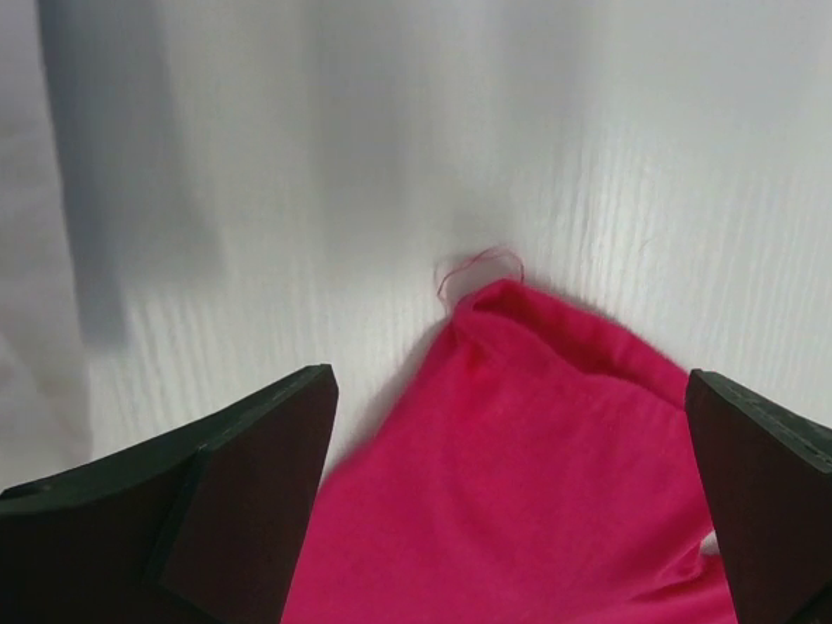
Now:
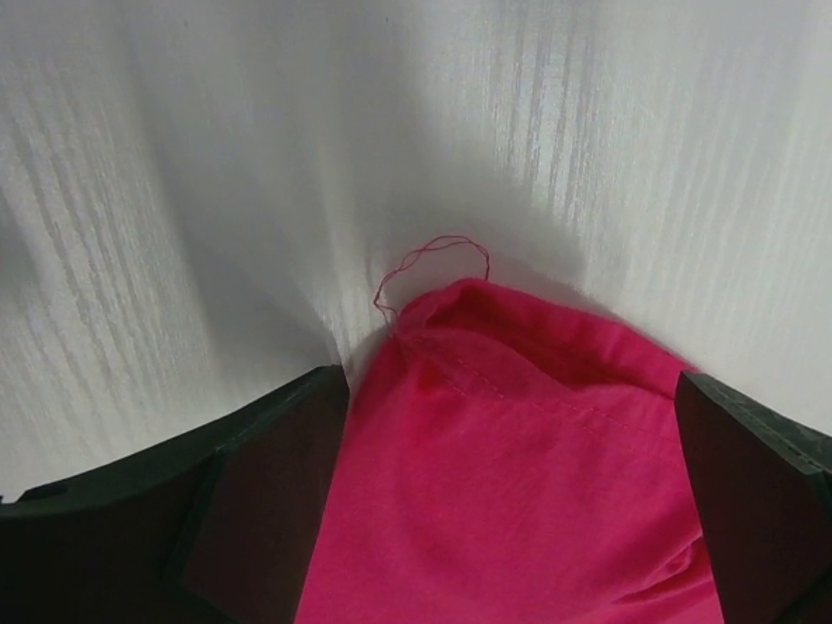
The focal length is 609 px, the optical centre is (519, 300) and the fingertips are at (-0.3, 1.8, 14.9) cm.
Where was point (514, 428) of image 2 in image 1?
[542, 413]
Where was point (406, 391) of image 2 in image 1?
[457, 368]
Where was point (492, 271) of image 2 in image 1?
[526, 278]
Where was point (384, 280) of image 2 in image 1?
[445, 278]
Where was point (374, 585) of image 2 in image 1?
[421, 547]
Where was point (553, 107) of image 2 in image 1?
[571, 162]
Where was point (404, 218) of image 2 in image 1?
[461, 235]
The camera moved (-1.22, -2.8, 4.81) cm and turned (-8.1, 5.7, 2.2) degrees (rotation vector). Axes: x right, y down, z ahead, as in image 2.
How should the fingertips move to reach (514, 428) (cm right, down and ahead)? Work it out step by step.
In image 1: (542, 413)
Lens distortion: small
With the camera's turn undone = (542, 413) rotated by (8.1, -5.7, -2.2) degrees = (484, 326)
Shift in y = 326 - 428 = -102 px
Pixels from centre = 326 - 300 = 26 px
Depth = (focal length * move down - pixels from centre * move ahead) / shift = (609 * (-2.8) - 26 * 4.81) / (-102) = (-1705.2 - 125.06) / (-102) = -1830.26 / (-102) = 17.9 cm
Right of the camera = (x - centre x) * depth / focal length = (514 - 519) * 17.9 / 609 = -0.1 cm
Down from the camera = (y - centre y) * depth / focal length = (428 - 300) * 17.9 / 609 = 3.8 cm
From the fingertips = (right, down, depth) - fingertips = (-0.1, 3.8, 17.9) - (-0.3, 1.8, 14.9) = (0.2, 2.0, 3.0) cm
Between the fingers? no
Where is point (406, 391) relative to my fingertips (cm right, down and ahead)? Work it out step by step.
In image 1: (457, 368)
Lens distortion: small
With the camera's turn undone = (457, 368) rotated by (8.1, -5.7, -2.2) degrees = (396, 285)
Shift in y = 285 - 391 = -106 px
Pixels from centre = 285 - 300 = -15 px
Depth = (focal length * move down - pixels from centre * move ahead) / shift = (609 * (-2.8) - (-15) * 4.81) / (-106) = (-1705.2 - (-72.15)) / (-106) = -1633.05 / (-106) = 15.4 cm
Right of the camera = (x - centre x) * depth / focal length = (406 - 519) * 15.4 / 609 = -2.9 cm
Down from the camera = (y - centre y) * depth / focal length = (391 - 300) * 15.4 / 609 = 2.3 cm
From the fingertips = (right, down, depth) - fingertips = (-2.9, 2.3, 15.4) - (-0.3, 1.8, 14.9) = (-2.6, 0.5, 0.5) cm
Between the fingers? maybe
